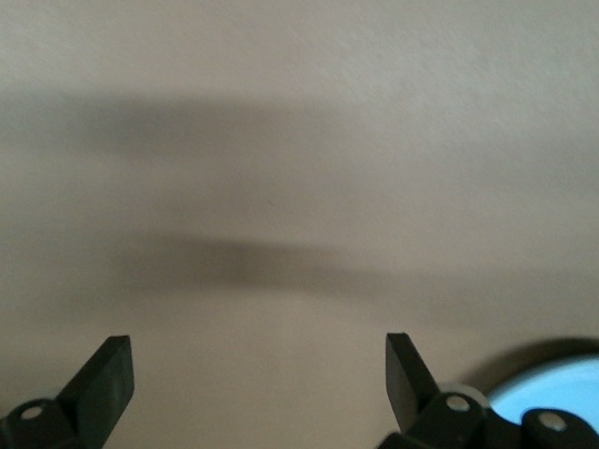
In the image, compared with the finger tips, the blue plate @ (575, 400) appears lower.
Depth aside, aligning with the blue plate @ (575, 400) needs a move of 7.3 in to the right and 3.3 in down.
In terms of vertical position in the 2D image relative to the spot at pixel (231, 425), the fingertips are further up.
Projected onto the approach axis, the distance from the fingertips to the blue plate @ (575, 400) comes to 3.4 in.
